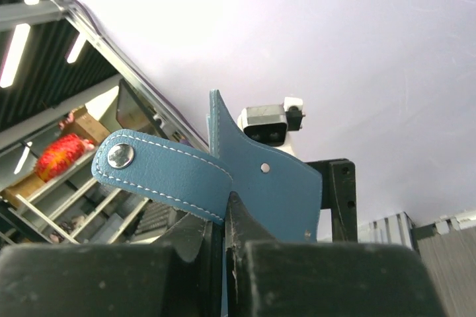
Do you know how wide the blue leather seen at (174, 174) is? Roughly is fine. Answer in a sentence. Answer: From the image, the width of the blue leather seen at (174, 174) is estimated at 2 centimetres.
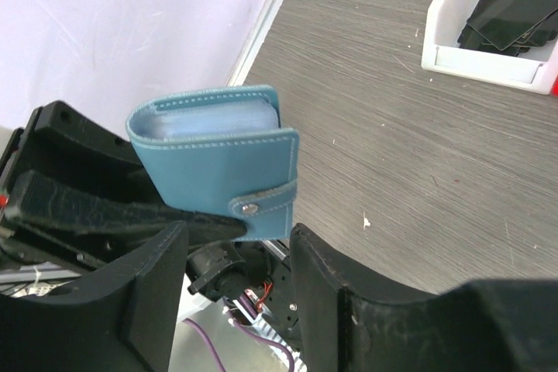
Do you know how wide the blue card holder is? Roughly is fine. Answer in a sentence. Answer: From the image, the width of the blue card holder is estimated at 7 centimetres.
